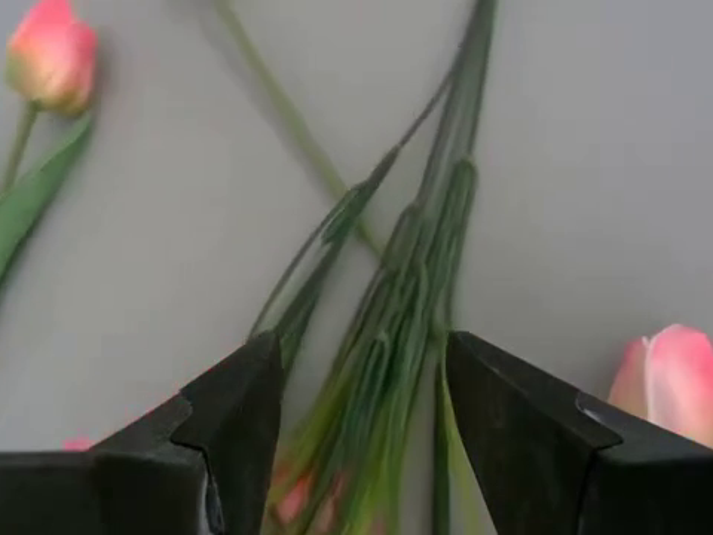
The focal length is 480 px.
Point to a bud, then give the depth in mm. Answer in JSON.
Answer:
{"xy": [679, 388], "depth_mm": 129}

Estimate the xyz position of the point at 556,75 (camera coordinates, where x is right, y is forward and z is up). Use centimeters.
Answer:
(7.4, 18.6, 7.2)

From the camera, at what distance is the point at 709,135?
174 mm

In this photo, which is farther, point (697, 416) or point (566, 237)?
point (566, 237)

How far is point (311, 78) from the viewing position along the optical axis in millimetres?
195

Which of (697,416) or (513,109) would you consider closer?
(697,416)

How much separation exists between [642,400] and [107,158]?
0.681 ft

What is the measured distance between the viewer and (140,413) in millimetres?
168

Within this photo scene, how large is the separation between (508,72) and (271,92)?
0.305 ft

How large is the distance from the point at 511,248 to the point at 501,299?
0.060ft

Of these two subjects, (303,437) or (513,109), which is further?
(513,109)

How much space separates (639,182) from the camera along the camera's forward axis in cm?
17.3

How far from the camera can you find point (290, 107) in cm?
19.3

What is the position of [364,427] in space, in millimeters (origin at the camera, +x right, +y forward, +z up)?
(2, 152, -50)

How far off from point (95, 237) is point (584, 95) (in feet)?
0.64

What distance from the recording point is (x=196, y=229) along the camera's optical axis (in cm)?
18.4

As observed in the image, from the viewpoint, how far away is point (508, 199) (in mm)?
175

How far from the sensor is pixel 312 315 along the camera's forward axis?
0.17 m
